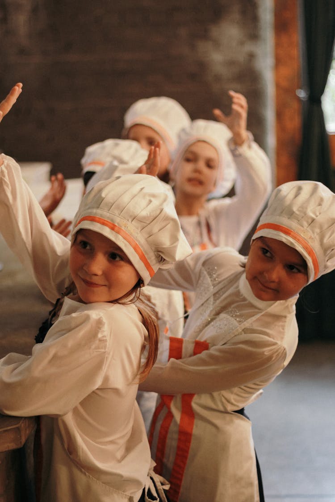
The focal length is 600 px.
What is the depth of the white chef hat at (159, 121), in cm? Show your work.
Opposite edges: (128, 108), (180, 131)
Physical size ≈ 28.8 cm
Size in pixels = √((180 − 128)² + (131 − 108)²) = 57 px
Depth = focal length × physical size / size in pixels = 600 × 28.8 / 57 = 303.2 cm
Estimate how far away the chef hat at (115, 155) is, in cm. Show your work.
Opposite edges: (80, 161), (147, 153)
Physical size ≈ 27.7 cm
Size in pixels = √((147 − 80)² + (161 − 153)²) = 67 px
Depth = focal length × physical size / size in pixels = 600 × 27.7 / 67 = 248.1 cm
